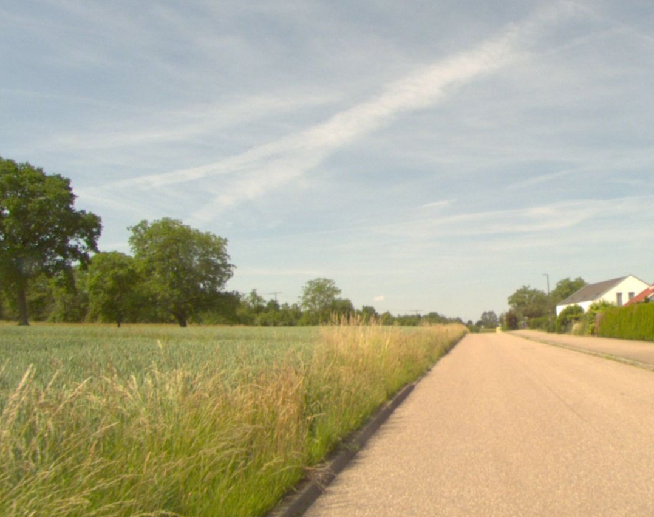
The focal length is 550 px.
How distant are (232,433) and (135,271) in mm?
79175

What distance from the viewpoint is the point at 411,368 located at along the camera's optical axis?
45.3 feet

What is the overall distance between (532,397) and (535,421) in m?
2.64

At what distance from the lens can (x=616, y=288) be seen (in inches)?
2348

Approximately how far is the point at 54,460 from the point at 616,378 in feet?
41.3

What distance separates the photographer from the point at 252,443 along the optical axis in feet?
15.8

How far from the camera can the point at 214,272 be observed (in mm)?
86378

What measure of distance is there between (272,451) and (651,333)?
76.6 ft

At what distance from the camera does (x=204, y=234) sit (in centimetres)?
8284

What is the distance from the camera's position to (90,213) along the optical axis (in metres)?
77.5

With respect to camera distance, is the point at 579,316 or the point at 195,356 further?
the point at 579,316

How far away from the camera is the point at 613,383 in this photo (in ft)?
38.1

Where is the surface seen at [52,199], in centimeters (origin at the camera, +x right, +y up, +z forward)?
(-2889, 597, 7362)

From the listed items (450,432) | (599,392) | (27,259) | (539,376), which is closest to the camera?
(450,432)

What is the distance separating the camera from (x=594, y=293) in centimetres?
6393

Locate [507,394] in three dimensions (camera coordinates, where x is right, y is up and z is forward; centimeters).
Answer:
(387, -288, 1101)

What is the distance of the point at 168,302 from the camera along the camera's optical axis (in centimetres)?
8009

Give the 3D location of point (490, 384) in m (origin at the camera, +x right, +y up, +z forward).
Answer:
(4.14, -3.15, 13.07)

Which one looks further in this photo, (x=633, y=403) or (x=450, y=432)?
(x=633, y=403)

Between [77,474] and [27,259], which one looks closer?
[77,474]

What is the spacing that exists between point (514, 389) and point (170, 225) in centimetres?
7274

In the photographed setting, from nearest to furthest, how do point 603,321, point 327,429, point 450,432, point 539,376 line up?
point 327,429 → point 450,432 → point 539,376 → point 603,321

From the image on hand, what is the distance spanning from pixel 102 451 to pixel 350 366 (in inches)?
195
